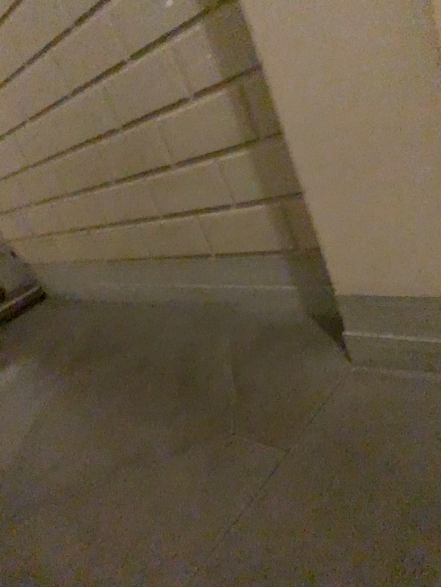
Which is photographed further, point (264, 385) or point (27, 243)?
point (27, 243)

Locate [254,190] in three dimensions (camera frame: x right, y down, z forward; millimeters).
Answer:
(173, -469, 2357)

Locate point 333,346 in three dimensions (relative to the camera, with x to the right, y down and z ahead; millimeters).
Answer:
(521, 271, 2234)

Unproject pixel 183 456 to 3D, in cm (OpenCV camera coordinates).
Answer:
(-14, 67, 194)

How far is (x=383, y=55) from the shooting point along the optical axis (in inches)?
52.4

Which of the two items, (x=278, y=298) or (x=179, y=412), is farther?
(x=278, y=298)

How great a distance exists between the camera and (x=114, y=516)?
1783 mm

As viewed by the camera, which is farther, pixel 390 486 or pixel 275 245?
pixel 275 245

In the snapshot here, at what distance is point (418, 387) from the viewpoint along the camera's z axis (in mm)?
1756

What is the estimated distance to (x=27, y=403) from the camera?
9.68ft

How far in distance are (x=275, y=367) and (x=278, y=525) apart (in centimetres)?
86

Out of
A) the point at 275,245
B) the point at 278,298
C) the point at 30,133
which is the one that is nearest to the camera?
the point at 275,245

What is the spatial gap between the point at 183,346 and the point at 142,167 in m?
1.07

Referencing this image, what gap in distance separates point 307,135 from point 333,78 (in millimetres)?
208

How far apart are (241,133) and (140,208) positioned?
41.5 inches

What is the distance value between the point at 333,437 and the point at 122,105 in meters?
2.01

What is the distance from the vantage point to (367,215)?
1627mm

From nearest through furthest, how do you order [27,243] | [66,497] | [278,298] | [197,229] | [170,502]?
[170,502] → [66,497] → [278,298] → [197,229] → [27,243]

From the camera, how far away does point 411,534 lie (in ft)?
4.22

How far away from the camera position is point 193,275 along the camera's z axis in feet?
10.1

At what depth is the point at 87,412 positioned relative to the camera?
256cm

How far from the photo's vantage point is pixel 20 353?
380 cm

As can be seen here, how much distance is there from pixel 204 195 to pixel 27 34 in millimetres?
1456
